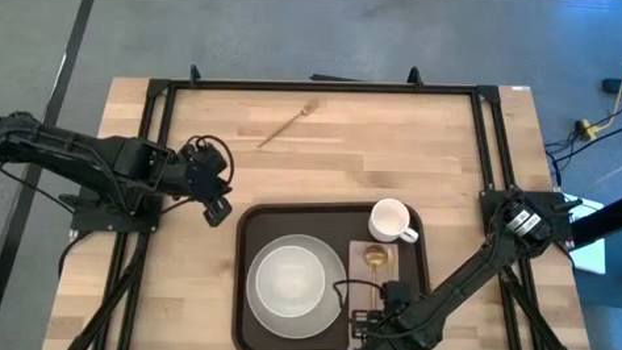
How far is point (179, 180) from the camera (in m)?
0.68
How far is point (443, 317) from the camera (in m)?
0.66
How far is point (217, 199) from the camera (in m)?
0.79
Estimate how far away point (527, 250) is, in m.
0.64
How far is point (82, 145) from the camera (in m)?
0.68
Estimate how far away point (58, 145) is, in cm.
67.6
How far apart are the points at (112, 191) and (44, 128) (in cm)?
24.0
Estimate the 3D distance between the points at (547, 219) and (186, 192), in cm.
58.6
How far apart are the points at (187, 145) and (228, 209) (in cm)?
17.2
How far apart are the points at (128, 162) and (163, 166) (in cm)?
5.6
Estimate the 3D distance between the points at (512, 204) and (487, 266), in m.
0.12
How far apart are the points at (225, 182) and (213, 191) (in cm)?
8.5
